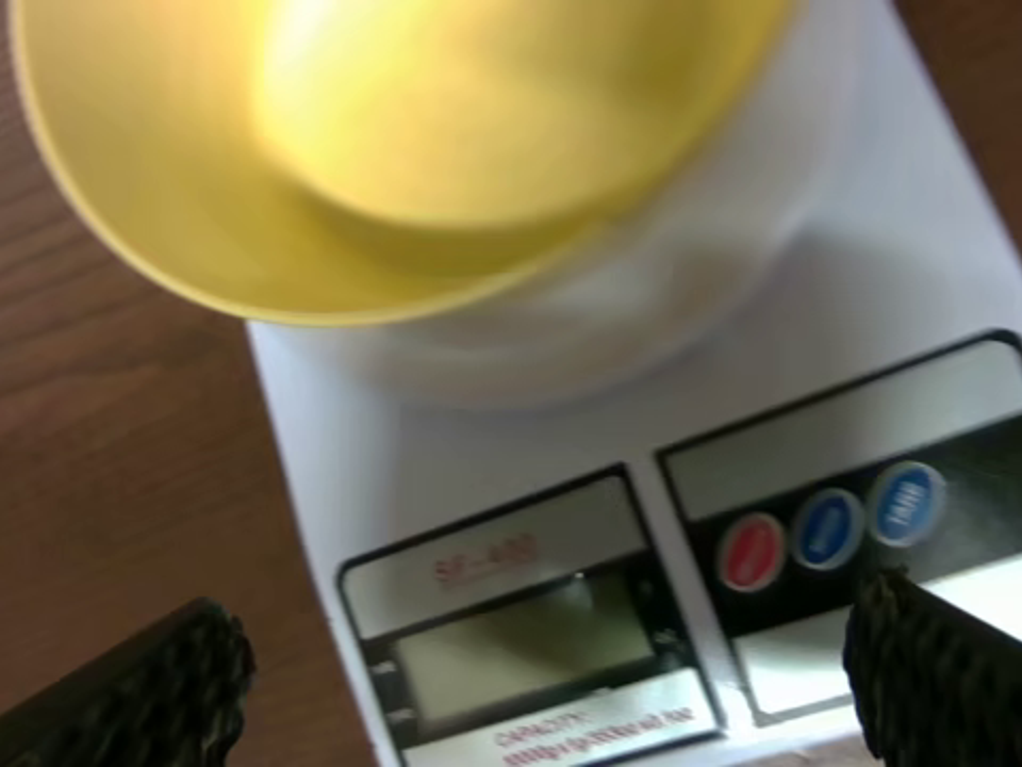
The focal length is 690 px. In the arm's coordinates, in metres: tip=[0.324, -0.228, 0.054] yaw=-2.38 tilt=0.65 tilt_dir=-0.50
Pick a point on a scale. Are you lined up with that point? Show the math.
Scale: at (963, 278)
Going straight down, the gripper lands at: (587, 591)
Offset right in the image ≈ 0.070 m
Offset up in the image ≈ 0.058 m
Image right, in the arm's axes = (cos(yaw), sin(yaw)) = (cos(-2.38), sin(-2.38)) = (-0.724, -0.690)
Image up, in the arm's axes = (-sin(yaw), cos(yaw)) = (0.690, -0.724)
Move = offset right × image right + offset up × image up = 0.070 × (-0.724, -0.690) + 0.058 × (0.690, -0.724) = (-0.011, -0.090) m
Target = tip + move = (0.324, -0.228) + (-0.011, -0.090) = (0.313, -0.318) m
Distance to move = √((-0.011)² + (-0.090)²) = 0.091 m
Lined up (within 0.02 m)? 0.091 ≥ 0.02, so no
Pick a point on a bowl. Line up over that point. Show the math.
Bowl: at (388, 128)
Going straight down, the gripper lands at: (587, 591)
Offset right in the image ≈ -0.036 m
Offset up in the image ≈ 0.090 m
Image right, in the arm's axes = (cos(yaw), sin(yaw)) = (cos(-2.38), sin(-2.38)) = (-0.724, -0.690)
Image up, in the arm's axes = (-sin(yaw), cos(yaw)) = (0.690, -0.724)
Move = offset right × image right + offset up × image up = -0.036 × (-0.724, -0.690) + 0.090 × (0.690, -0.724) = (0.088, -0.040) m
Target = tip + move = (0.324, -0.228) + (0.088, -0.040) = (0.412, -0.268) m
Distance to move = √(0.088² + (-0.040)²) = 0.097 m
Lined up already (within 0.02 m)? 0.097 ≥ 0.02, so no
